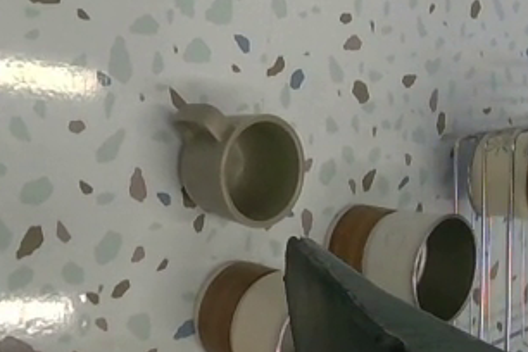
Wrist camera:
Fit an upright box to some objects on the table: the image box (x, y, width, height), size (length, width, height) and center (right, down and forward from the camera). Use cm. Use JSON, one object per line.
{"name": "beige cup", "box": [174, 104, 130, 124], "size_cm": [7.9, 6.5, 5.3], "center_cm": [-2.3, -0.6, 41.1]}

